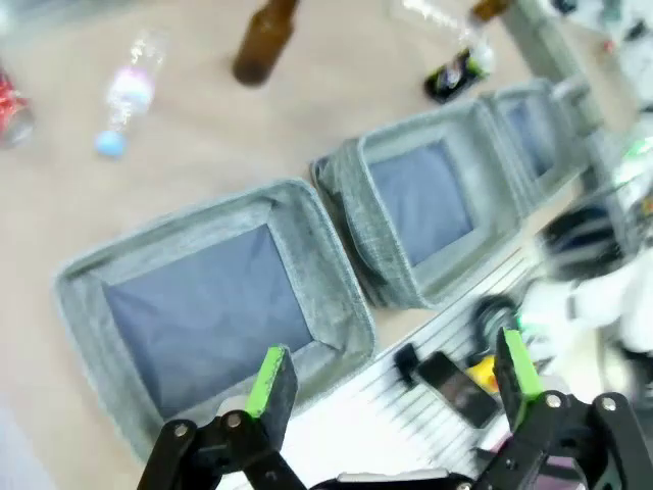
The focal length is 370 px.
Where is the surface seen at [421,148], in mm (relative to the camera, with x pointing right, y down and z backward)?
(150, -162, -561)

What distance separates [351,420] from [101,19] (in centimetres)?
75.3

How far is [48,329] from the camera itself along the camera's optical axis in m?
0.313

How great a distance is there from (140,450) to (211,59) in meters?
0.473

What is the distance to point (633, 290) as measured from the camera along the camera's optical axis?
570 mm

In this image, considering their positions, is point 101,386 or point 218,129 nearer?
point 101,386

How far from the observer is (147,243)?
0.349 m

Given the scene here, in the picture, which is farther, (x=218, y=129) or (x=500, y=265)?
(x=500, y=265)

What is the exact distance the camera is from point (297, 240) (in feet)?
1.430

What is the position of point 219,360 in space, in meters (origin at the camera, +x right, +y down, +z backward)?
(-0.121, 0.124, -0.393)

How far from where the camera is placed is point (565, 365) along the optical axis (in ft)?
2.719

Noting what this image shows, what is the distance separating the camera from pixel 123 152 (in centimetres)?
37.8

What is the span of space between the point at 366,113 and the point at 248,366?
396 millimetres

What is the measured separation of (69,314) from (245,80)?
351mm

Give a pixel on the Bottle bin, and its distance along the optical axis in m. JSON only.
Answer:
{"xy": [341, 277], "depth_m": 0.406}

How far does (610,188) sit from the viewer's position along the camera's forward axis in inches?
54.05

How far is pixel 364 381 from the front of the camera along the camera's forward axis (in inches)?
24.87
